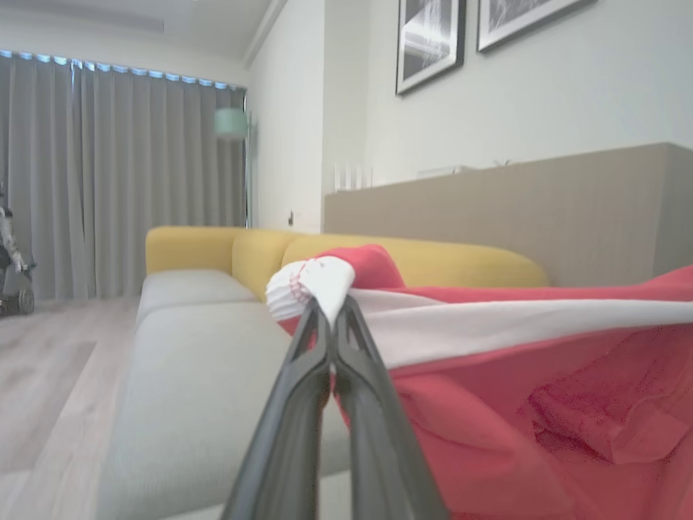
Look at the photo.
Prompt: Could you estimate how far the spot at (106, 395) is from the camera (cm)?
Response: 136.2

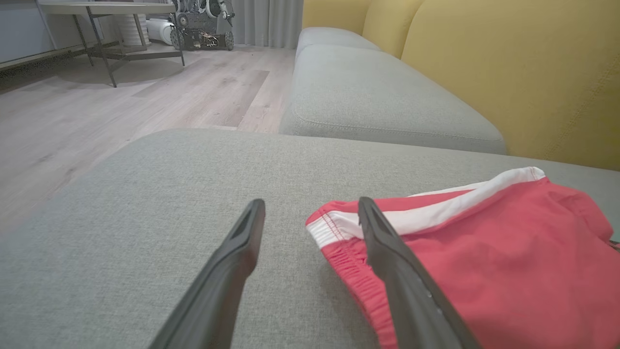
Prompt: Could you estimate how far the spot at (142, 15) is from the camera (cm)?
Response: 244.2

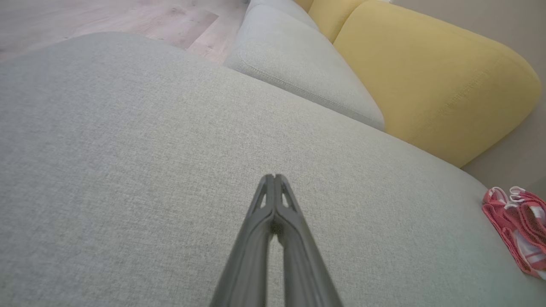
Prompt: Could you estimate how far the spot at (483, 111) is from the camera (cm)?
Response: 57.5

